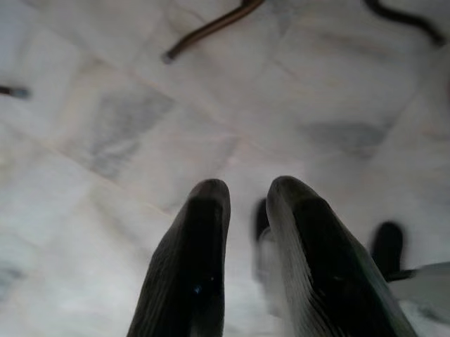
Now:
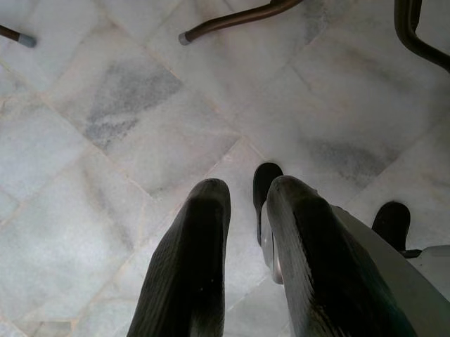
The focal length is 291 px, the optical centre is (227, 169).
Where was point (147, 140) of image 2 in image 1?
[151, 160]
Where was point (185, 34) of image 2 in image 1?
[167, 53]
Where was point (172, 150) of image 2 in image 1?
[178, 165]
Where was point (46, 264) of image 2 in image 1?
[77, 304]
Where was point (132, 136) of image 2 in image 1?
[136, 160]
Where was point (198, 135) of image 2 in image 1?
[199, 145]
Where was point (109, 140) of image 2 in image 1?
[115, 169]
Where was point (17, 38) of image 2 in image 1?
[9, 93]
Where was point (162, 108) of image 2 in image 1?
[160, 127]
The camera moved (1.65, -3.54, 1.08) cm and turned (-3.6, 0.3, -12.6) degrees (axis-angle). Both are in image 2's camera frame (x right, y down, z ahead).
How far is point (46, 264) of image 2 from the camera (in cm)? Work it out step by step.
Same point in image 1: (77, 304)
Lens distortion: small
Without the rotation = (77, 304) rotated by (3.6, -0.3, 12.6) degrees = (55, 248)
Shift in y = 248 - 264 = -16 px
Pixels from centre = 248 - 169 = 79 px
Depth = (focal length × move down - pixels from centre × move ahead) / shift = (291 × (-3.54) - 79 × 1.08) / (-16) = (-1030.14 - 85.32) / (-16) = -1115.46 / (-16) = 69.7 cm
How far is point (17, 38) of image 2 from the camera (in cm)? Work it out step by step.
Same point in image 1: (9, 93)
Lens distortion: small
Without the rotation = (9, 93) rotated by (3.6, -0.3, 12.6) degrees = (26, 25)
Shift in y = 25 - 38 = -13 px
Pixels from centre = 25 - 169 = -144 px
Depth = (focal length × move down - pixels from centre × move ahead) / shift = (291 × (-3.54) - (-144) × 1.08) / (-13) = (-1030.14 - (-155.52)) / (-13) = -874.62 / (-13) = 67.3 cm
